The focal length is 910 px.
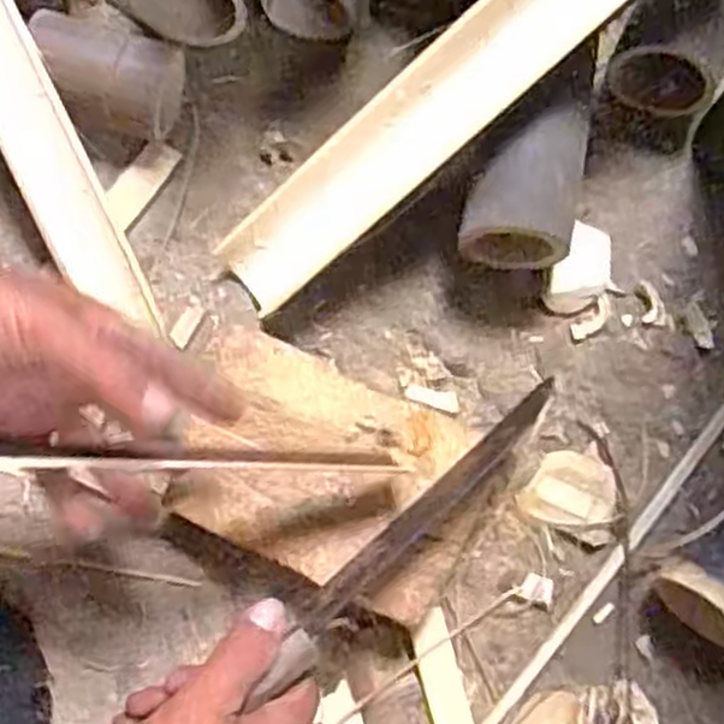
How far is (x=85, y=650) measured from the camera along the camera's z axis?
50.0cm

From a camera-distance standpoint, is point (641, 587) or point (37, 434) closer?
point (37, 434)

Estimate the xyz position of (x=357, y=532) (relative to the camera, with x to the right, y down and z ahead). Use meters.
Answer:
(-0.003, 0.092, 0.491)

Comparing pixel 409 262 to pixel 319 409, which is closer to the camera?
pixel 319 409

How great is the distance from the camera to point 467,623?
526 mm

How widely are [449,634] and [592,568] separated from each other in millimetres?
90

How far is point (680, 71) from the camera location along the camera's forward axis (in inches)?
22.69

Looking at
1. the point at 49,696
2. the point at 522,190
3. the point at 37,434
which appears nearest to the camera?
the point at 37,434

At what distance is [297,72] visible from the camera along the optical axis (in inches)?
23.39

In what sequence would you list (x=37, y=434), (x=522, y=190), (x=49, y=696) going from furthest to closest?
1. (x=522, y=190)
2. (x=49, y=696)
3. (x=37, y=434)

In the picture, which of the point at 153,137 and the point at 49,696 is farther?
the point at 153,137

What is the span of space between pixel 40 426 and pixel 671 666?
370 mm

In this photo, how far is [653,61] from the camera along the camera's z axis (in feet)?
1.898

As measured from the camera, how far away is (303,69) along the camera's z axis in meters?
0.594

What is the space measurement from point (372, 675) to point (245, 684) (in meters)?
0.122

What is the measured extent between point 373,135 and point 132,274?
0.553 ft

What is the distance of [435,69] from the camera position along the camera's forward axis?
521mm

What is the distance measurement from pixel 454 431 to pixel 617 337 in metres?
0.132

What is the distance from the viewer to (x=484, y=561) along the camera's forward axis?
0.535 metres

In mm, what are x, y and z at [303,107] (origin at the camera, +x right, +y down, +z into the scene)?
(-39, -164, 594)

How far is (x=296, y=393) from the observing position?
1.667ft

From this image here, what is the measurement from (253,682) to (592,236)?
33.7 cm

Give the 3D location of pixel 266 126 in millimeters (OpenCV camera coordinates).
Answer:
(-63, -151, 591)
